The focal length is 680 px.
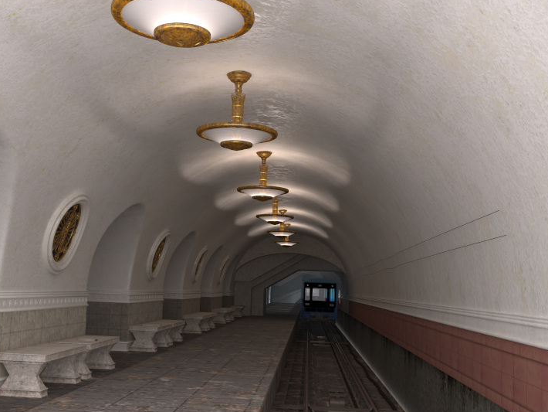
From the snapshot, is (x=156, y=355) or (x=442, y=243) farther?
(x=156, y=355)

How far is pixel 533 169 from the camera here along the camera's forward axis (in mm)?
5343

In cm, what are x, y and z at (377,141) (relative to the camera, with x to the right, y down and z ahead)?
(139, -87, 935)

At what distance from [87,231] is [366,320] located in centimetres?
1398

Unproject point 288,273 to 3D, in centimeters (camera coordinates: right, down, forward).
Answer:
(72, 341, 3467)

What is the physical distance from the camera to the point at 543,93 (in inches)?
181

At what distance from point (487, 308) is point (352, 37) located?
3251mm

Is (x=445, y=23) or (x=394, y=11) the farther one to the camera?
(x=394, y=11)

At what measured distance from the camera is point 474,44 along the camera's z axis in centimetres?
503

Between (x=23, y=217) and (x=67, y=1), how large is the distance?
3367 millimetres

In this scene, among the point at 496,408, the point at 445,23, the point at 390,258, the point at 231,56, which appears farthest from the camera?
the point at 390,258

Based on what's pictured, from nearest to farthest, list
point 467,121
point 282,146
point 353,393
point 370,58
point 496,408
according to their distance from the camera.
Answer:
point 467,121
point 370,58
point 496,408
point 282,146
point 353,393

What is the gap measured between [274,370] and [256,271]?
71.2 feet

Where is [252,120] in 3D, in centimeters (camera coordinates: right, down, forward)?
(-35, -134, 1090)

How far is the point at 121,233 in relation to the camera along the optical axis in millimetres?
13670

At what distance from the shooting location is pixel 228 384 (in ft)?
31.5

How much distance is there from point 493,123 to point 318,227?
2051cm

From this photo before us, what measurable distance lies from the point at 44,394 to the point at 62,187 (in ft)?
8.81

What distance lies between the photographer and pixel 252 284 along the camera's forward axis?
33852 mm

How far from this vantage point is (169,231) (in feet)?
51.1

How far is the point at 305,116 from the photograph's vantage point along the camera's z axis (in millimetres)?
10133

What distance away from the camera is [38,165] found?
26.1ft

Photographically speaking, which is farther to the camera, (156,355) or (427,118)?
(156,355)
